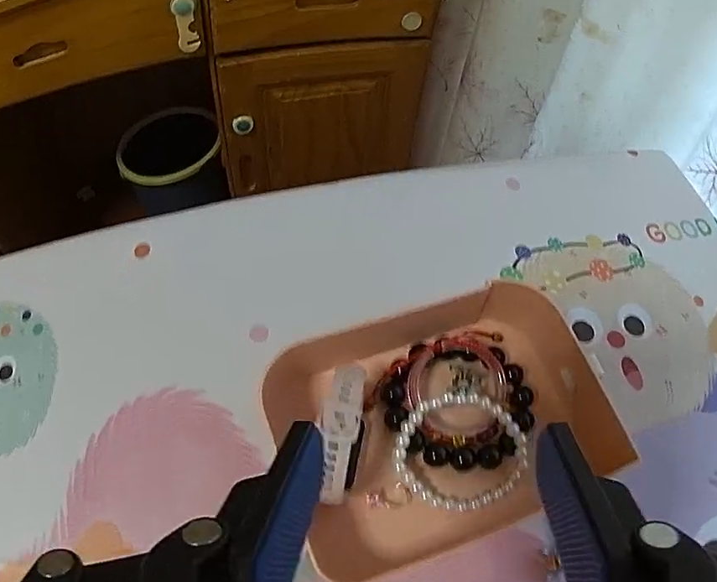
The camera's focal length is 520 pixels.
### Is the table at [175, 308] nearer the camera than the peach tray at [594, 408] is?
1: Yes
2: No
2

### Which is further into the scene, the wooden desk at [259, 14] or the white watch at [343, 408]?
1: the white watch
2: the wooden desk
2

### Compute the depth of the dark bin at [171, 157] in camera coordinates.
1: 66.5 centimetres
2: 108.9 centimetres
2

### Quick sanity check: pixel [409, 444] more than 12 centimetres out from the camera?
1: No
2: Yes
2

### Figure out whether pixel [42, 163] or pixel [610, 152] is nearer the camera.
1: pixel [42, 163]
2: pixel [610, 152]
2

